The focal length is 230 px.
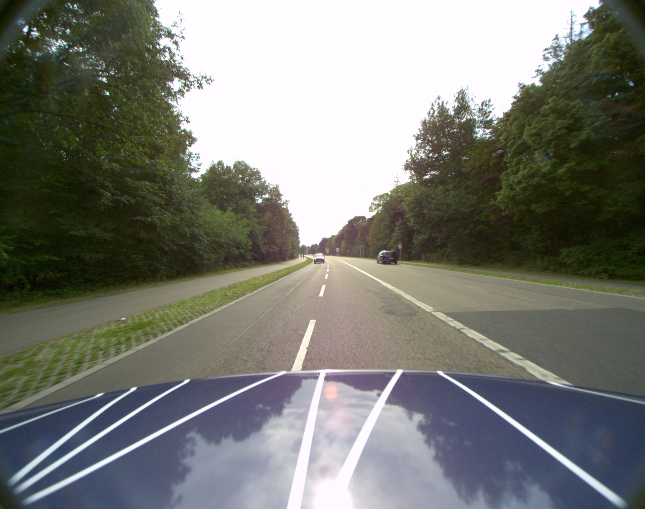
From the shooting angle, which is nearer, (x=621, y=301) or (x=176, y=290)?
(x=621, y=301)

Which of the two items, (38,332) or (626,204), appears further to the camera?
(626,204)

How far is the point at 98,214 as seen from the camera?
11.7 meters

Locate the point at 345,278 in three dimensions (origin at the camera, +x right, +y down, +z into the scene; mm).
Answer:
(1426, 1374, 14615)

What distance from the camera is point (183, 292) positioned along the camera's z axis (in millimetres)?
10583

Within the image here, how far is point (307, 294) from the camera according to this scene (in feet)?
31.3

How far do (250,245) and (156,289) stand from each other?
728 inches

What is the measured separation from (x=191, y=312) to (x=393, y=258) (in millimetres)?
22130

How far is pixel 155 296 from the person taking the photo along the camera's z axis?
9510 mm

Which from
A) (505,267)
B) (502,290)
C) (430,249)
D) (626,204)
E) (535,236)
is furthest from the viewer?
(430,249)

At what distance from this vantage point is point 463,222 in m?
22.0

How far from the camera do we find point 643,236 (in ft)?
36.0

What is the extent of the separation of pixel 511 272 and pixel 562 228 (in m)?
3.82

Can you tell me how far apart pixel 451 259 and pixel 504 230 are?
824 cm

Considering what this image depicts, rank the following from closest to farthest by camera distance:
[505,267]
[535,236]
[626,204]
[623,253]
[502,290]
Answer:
[502,290] → [626,204] → [623,253] → [535,236] → [505,267]

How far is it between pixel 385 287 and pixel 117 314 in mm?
9697

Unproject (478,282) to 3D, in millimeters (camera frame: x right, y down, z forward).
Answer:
(7456, 1252, 10896)

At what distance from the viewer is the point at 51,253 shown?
9.46 m

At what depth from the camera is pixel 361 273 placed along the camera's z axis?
17.2m

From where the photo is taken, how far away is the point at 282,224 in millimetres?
46687

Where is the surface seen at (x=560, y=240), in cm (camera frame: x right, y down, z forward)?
(1834, -127, 1758)

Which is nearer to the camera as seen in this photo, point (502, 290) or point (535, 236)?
point (502, 290)

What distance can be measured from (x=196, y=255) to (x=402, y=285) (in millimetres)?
15011
